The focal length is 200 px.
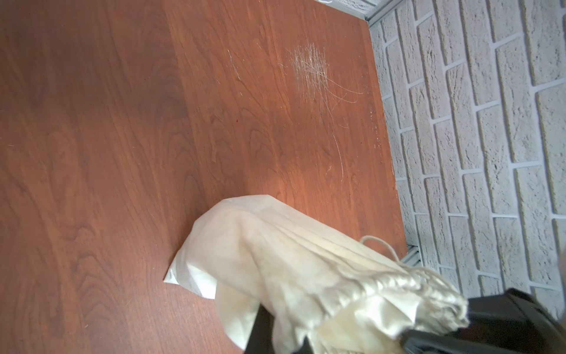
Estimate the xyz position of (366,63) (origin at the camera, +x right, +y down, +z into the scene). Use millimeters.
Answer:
(268, -338, 602)

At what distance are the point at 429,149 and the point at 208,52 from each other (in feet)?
2.113

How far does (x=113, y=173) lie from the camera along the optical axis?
0.264 metres

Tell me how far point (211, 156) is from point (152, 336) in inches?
10.01

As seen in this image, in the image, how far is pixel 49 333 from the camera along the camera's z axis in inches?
8.79

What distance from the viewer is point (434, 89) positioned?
1.841 ft

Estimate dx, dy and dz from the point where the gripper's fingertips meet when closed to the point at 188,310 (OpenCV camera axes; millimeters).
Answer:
(-135, 129, 204)

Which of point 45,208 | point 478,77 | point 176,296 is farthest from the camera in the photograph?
point 478,77

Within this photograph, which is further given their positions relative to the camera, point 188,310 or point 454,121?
point 454,121

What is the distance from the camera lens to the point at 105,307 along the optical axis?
0.820 feet

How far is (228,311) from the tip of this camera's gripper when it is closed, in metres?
0.029

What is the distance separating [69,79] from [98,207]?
0.155m

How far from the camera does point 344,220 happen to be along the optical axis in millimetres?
498

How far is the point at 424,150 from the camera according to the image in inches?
23.98

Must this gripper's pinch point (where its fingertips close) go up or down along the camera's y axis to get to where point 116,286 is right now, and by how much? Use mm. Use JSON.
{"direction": "down", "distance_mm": 75}

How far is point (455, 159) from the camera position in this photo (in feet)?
1.817

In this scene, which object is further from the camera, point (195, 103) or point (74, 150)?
point (195, 103)

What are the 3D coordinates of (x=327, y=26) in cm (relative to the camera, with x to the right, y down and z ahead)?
(12.7, -38.4, 52.1)

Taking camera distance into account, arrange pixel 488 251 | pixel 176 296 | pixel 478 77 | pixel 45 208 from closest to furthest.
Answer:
1. pixel 45 208
2. pixel 176 296
3. pixel 478 77
4. pixel 488 251

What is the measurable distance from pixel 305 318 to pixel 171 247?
0.283m

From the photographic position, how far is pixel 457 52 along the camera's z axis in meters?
0.510

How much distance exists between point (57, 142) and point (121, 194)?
0.281 feet

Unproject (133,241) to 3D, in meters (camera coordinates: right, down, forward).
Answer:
(-0.197, 0.075, 0.271)

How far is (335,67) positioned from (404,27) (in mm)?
280

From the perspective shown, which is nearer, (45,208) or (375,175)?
(45,208)

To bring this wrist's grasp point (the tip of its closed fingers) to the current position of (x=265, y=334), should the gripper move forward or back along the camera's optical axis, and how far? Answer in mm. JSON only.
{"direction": "back", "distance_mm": 30}

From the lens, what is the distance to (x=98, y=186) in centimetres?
25.6
